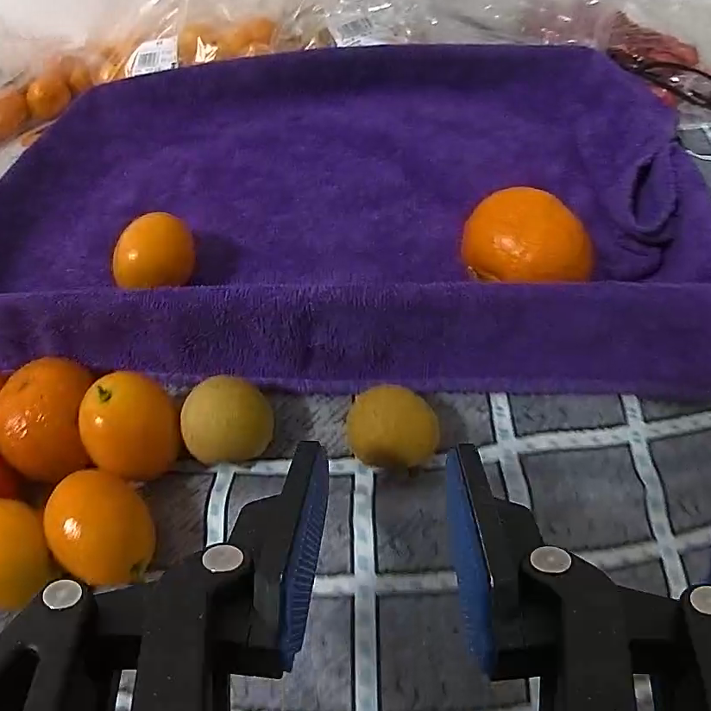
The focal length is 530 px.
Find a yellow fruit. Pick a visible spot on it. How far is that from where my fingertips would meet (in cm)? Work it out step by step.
Where the fingertips would meet: pixel (390, 470), depth ≈ 12.9 cm
Yellow fruit: pixel (391, 425), depth ≈ 14.1 cm
Forward = object depth − fingertip depth = 14.1 − 12.9 = 1.2 cm
Right of the fingertips ≈ 0.0 cm
Down from the fingertips ≈ -0.9 cm
Total distance = √(forward² + right² + down²) = √(1.2² + 0.0² + (-0.9)²) = 1.5 cm
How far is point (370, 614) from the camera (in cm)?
12.0
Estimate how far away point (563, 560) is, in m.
0.07
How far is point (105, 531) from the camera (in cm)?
11.5
